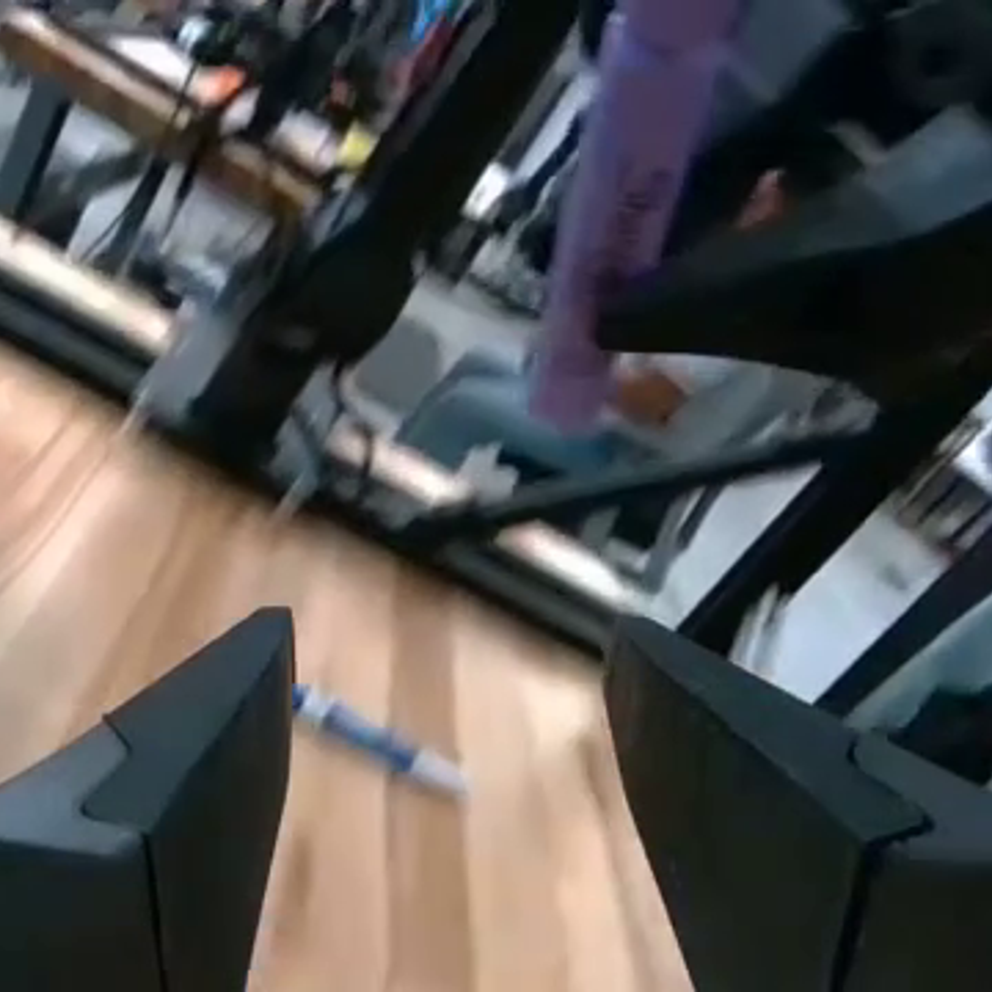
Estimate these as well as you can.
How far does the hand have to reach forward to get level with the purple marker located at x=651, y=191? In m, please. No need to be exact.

0.05

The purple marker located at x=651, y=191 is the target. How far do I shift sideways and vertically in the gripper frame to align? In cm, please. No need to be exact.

3 right; 5 up

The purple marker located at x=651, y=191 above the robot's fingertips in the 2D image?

yes

